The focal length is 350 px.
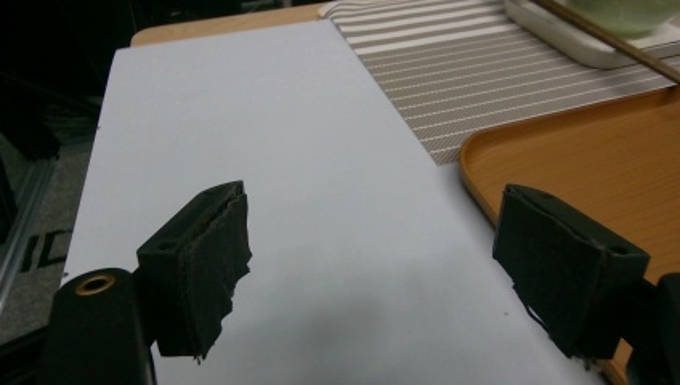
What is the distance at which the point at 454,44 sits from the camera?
32.4 cm

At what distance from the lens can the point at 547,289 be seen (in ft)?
0.258

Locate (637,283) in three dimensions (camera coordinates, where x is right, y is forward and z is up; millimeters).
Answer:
(57, 66, -17)

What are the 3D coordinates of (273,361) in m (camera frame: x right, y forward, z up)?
(-0.028, 0.144, -0.070)

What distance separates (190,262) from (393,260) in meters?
0.122

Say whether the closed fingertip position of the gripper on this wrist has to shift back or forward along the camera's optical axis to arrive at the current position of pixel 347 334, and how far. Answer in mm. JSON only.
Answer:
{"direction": "forward", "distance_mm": 37}

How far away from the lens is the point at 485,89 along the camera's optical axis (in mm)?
273

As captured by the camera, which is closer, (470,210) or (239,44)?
(470,210)

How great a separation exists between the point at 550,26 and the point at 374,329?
315mm

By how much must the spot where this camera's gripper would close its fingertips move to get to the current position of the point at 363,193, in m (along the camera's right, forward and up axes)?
(0.004, 0.090, 0.007)

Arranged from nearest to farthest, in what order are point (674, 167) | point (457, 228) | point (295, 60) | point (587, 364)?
point (587, 364) < point (457, 228) < point (674, 167) < point (295, 60)

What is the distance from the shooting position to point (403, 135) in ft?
0.781

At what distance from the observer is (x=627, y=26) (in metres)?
0.305

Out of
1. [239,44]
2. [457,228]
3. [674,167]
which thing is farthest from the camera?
[239,44]

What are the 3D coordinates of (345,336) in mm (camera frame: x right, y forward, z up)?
(2, 150, -62)

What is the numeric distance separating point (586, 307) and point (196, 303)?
78mm

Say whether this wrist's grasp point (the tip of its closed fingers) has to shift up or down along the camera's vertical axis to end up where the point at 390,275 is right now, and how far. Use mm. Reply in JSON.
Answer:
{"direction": "down", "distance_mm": 32}

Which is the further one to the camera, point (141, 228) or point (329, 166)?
point (329, 166)

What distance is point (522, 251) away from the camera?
88mm

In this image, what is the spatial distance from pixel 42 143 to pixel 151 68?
1.261 meters

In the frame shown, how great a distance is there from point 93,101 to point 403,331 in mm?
1375

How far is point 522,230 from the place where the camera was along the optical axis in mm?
88

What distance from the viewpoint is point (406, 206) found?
19.7 cm

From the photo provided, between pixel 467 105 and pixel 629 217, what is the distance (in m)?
0.124

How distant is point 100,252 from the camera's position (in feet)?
0.590

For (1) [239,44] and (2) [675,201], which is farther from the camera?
(1) [239,44]

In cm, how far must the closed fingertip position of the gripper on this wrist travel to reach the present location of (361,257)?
6.7
